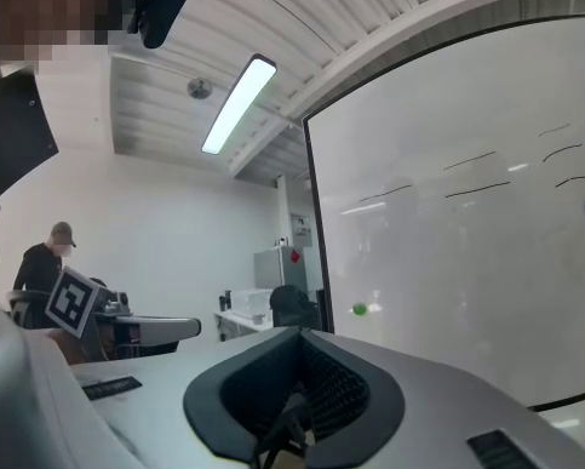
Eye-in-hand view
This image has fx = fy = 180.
Guess how far the surface at (469, 160) is from the lens. [cm] Somewhere near 27.7cm.
quick check: the surface at (229, 70) or the surface at (317, 282) closer to cam? The surface at (229, 70) is nearer.
In terms of depth, which comes first from the camera: the surface at (436, 193) or the surface at (356, 181)? The surface at (436, 193) is the nearer one.
What's the z-distance of the surface at (416, 278) from the camera? [cm] I'd estimate 35.0cm.
Let me know the depth of the surface at (164, 177). [cm] Maybe 232.5cm.
Distance between the surface at (436, 193) and the surface at (356, 181) please
[cm] Approximately 20.7cm.
How far is the surface at (229, 70) away from the surface at (317, 282)? [cm] Around 337.3cm, point to point.
